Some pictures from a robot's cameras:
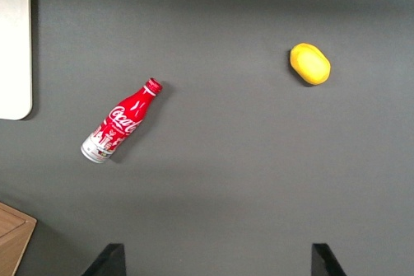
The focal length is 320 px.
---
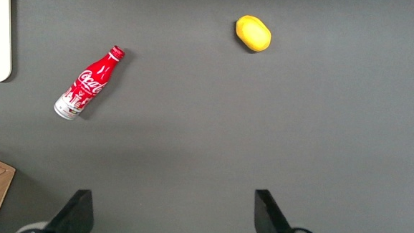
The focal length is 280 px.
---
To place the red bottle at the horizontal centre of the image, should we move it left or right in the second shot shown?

right

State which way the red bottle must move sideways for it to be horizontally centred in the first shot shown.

right

